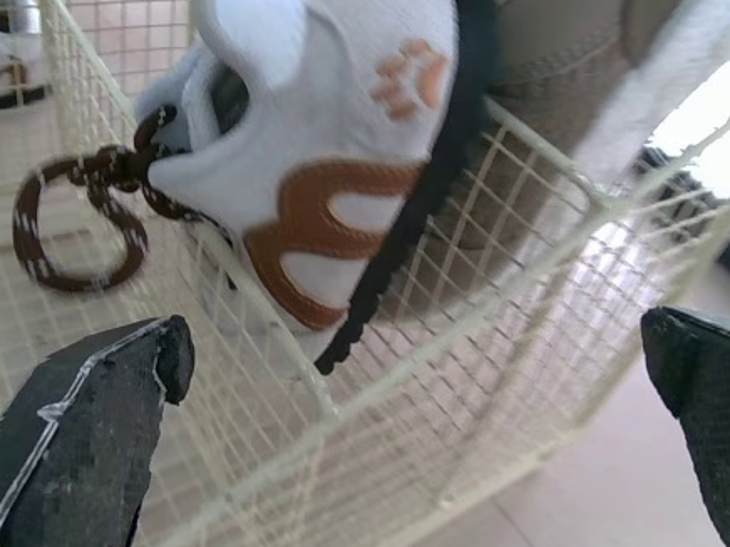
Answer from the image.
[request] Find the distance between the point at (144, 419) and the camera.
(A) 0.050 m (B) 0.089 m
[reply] B
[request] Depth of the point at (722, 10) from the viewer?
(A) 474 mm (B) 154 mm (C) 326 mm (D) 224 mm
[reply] B
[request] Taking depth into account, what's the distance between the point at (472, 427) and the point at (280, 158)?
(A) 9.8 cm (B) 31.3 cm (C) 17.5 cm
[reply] C
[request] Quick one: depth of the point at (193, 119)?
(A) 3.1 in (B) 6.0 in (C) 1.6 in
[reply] B
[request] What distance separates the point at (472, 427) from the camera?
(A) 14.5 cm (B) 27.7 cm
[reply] B
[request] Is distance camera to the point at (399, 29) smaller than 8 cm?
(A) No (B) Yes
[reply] A
